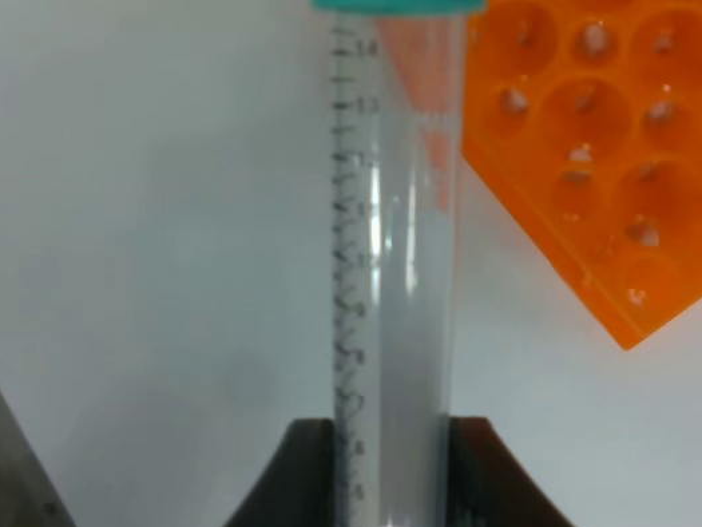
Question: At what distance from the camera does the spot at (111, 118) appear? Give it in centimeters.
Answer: around 35.8 centimeters

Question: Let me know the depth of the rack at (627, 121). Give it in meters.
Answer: around 0.272 meters

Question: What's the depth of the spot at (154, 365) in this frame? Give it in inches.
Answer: around 13.1 inches

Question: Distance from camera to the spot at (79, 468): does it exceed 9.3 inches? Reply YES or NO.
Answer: YES

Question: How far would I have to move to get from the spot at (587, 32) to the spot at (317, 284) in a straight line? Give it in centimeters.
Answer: around 13.9 centimeters

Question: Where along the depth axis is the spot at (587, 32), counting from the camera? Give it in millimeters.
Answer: around 284 millimeters

